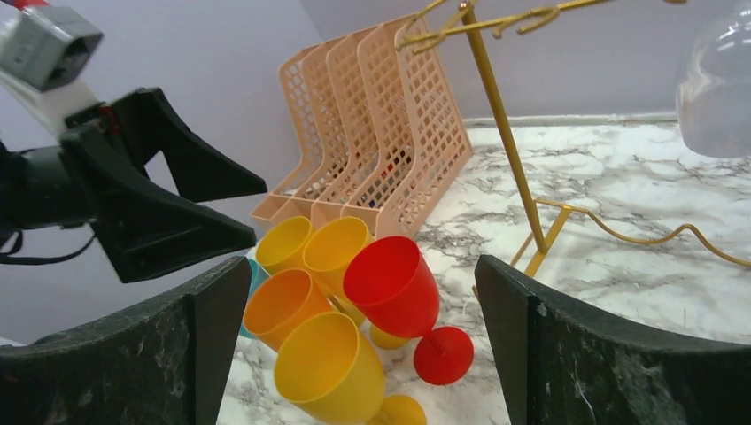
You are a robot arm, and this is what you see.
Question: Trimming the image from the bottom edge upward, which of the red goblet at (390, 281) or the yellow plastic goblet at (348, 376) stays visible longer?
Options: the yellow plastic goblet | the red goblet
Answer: the red goblet

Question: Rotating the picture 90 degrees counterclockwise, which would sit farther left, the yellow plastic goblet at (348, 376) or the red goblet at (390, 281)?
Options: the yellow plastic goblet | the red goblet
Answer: the red goblet

